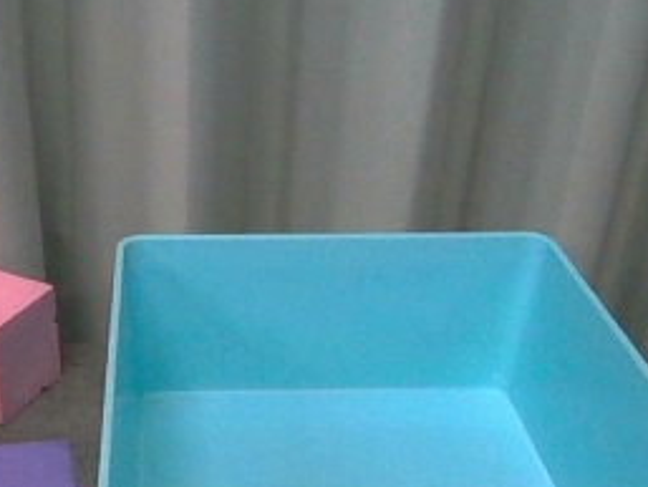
Give me the range from the camera to the point at x=150, y=336. Answer in millimeters. Reply in plain English.
The image puts the point at x=150, y=336 at a depth of 587 mm.

how far away is the point at x=109, y=240 from the camera in this shot
Answer in millimeters. Reply in plain English.
The point at x=109, y=240 lies at roughly 677 mm from the camera.

I'd like the distance from the camera to the point at x=412, y=367. Answer in millimeters. Reply in plain English.
Relative to the camera, the point at x=412, y=367 sits at a depth of 622 mm.

What's the camera depth reading for the point at x=316, y=71 in millimeters? Reply in plain English.
The image puts the point at x=316, y=71 at a depth of 654 mm.

Along the viewing direction, how far away is the point at x=553, y=296 in millimeters? Reply in plain English.
Seen from the camera, the point at x=553, y=296 lies at a depth of 573 mm.

How far does the point at x=409, y=243 lie from the point of view of this shot in millimeters? Reply in plain English.
The point at x=409, y=243 is at a depth of 591 mm.

What's the depth to the point at x=59, y=246 in millimeters? Reply in plain English.
The range from the camera to the point at x=59, y=246 is 670 mm.

